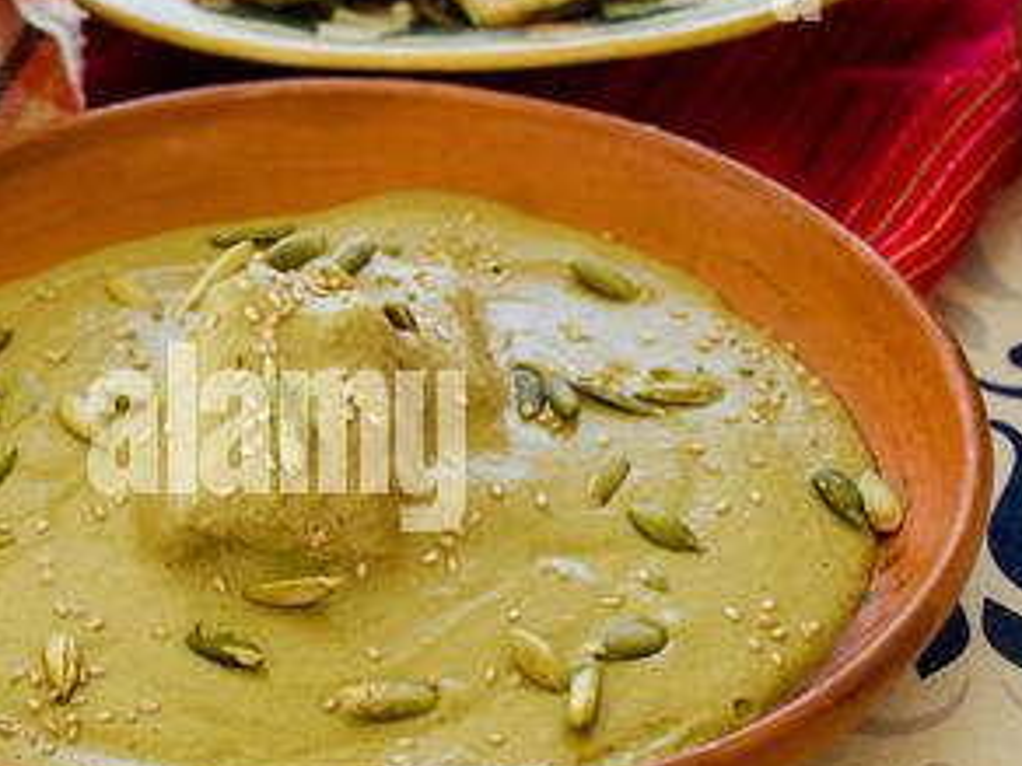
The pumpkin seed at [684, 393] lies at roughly forty-seven centimetres from the camera.
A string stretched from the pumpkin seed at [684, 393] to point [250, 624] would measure ten centimetres.
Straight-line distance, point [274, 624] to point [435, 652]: three centimetres.
